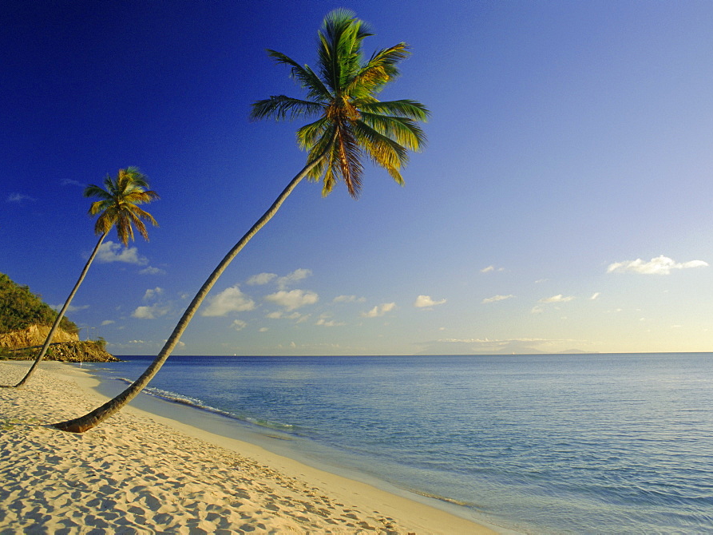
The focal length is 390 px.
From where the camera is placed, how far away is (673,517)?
8201 millimetres

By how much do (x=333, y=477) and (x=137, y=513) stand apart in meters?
5.70

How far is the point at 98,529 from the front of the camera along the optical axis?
15.3 feet

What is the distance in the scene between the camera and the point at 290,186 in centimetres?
1084

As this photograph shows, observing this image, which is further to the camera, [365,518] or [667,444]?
[667,444]

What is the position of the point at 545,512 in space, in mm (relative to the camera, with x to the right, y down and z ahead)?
(4153, 5347, 8388)

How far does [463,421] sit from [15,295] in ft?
279

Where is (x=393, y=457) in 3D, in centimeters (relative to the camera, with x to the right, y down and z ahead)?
(123, 627, 1279)

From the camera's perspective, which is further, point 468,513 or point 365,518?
point 468,513

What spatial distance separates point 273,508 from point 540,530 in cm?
524

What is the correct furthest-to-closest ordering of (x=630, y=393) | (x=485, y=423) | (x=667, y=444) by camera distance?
(x=630, y=393), (x=485, y=423), (x=667, y=444)

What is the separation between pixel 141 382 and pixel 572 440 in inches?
601

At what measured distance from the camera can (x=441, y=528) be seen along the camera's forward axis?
23.3ft

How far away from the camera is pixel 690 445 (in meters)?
14.2

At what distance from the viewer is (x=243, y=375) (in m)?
61.1

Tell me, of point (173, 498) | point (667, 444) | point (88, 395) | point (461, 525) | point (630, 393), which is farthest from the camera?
point (630, 393)

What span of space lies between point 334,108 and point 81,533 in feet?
33.1

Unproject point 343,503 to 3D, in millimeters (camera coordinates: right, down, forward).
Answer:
(-238, 4608, 7622)

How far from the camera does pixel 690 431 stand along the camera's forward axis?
16.7 metres

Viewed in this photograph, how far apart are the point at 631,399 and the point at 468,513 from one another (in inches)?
1053

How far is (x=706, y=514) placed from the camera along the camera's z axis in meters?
8.41

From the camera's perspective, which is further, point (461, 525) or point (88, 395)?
point (88, 395)

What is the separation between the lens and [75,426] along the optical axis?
30.2 feet
